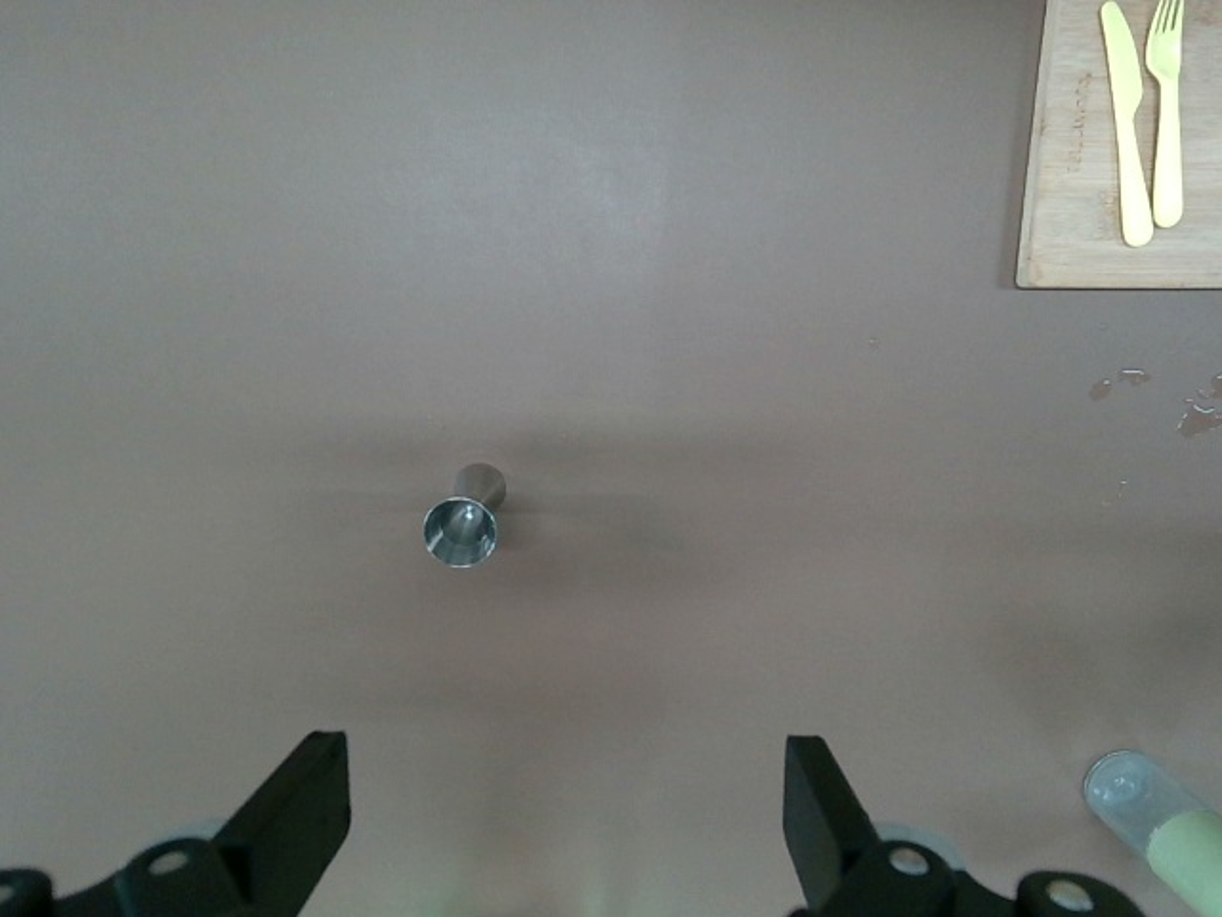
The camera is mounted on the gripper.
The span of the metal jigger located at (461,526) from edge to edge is 42 millimeters.
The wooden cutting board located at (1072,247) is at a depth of 558 millimeters.
